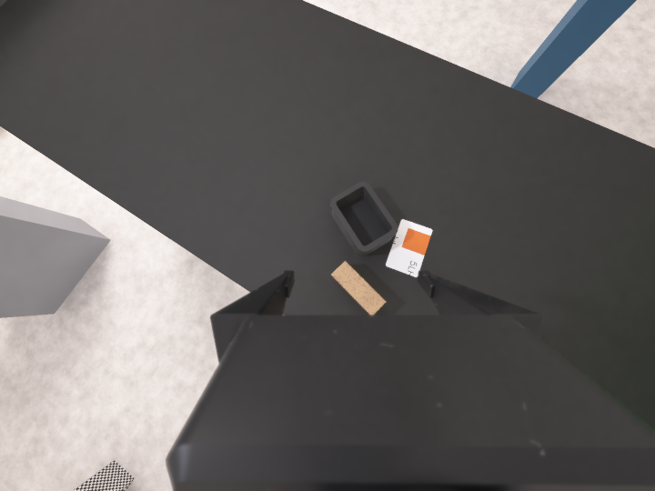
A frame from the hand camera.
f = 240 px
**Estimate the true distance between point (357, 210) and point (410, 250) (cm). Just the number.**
11.0

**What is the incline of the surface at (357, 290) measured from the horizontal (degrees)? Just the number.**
0

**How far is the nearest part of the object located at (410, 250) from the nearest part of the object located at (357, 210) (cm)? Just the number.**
0.6

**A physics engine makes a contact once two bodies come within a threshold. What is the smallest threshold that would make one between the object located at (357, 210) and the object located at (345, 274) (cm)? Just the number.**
2.7

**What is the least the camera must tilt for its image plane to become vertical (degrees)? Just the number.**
79

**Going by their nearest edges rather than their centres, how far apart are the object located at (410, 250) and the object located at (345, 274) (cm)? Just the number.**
4.7

